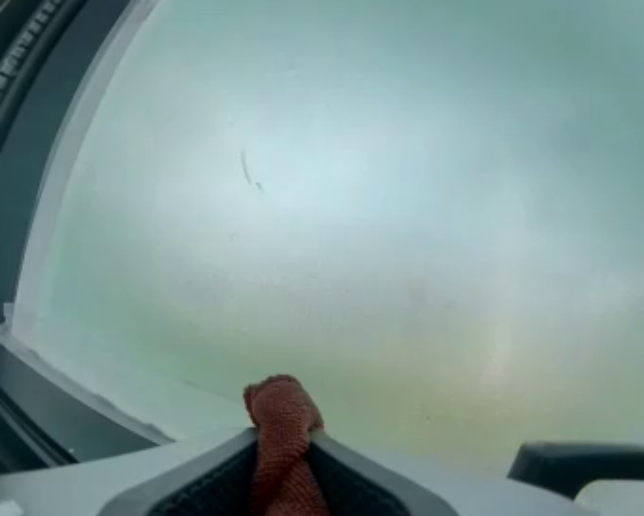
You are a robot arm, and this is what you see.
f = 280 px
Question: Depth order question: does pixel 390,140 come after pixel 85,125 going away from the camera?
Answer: No

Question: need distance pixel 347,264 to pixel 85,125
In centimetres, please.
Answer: approx 26.7cm

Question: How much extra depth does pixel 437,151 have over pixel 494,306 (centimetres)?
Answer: Pixel 437,151 is farther by 2.0cm.

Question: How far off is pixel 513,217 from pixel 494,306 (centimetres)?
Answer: Just about 4.3cm.

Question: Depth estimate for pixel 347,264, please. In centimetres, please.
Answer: It's about 13.2cm away.

